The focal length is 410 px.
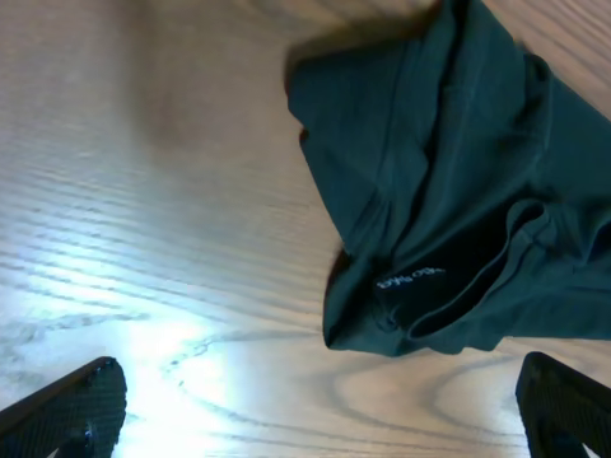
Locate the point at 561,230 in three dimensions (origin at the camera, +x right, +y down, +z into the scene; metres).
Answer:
(0.206, 0.001, 0.326)

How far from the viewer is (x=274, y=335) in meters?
0.28

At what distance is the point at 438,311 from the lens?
28.4 cm

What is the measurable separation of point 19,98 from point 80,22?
0.05m

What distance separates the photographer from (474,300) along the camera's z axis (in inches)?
11.59

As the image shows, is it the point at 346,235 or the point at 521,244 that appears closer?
the point at 346,235

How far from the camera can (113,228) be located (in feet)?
0.75

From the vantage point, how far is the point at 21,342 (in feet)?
0.74

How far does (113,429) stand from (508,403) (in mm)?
380

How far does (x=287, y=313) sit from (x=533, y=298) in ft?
0.69

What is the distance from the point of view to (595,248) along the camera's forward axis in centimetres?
34.4

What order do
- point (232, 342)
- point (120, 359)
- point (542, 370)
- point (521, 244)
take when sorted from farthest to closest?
1. point (521, 244)
2. point (232, 342)
3. point (120, 359)
4. point (542, 370)

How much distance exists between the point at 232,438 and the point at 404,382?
0.448ft

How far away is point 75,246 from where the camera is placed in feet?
0.73

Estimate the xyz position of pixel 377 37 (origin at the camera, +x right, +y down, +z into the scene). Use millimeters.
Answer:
(44, -117, 250)

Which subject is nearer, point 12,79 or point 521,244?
point 12,79

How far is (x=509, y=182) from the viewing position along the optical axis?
11.51 inches

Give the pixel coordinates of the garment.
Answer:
(499, 202)
